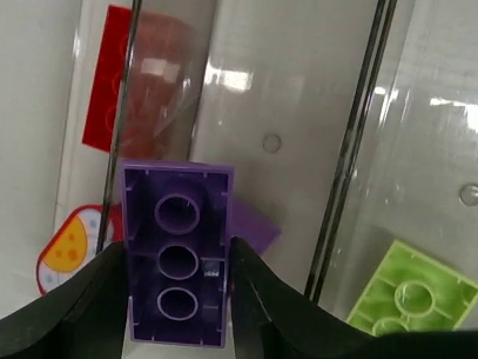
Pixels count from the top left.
Is the purple block at (176, 203) positioned on the right or on the left of the green lego brick at (413, 292), as seen in the image? left
From what you can see on screen, is the green lego brick at (413, 292) up or down from the purple block at (176, 203)? down
